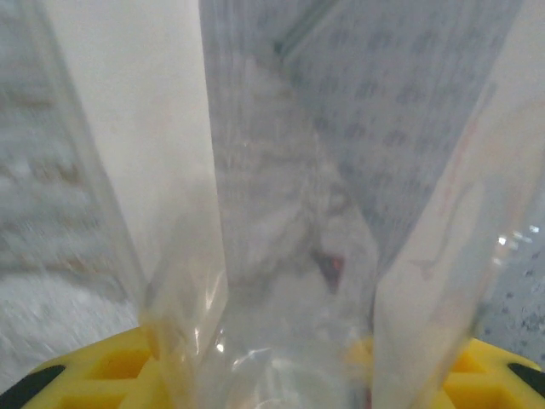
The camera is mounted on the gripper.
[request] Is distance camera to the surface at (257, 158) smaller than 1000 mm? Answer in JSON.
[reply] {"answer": true}
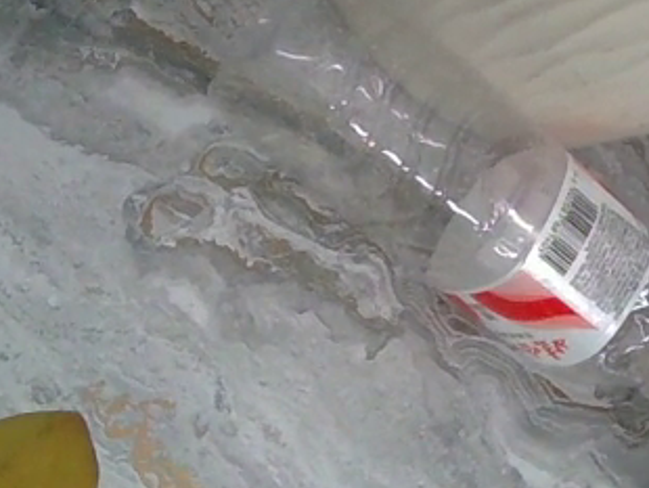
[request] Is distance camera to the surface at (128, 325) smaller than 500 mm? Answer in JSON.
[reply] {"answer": true}
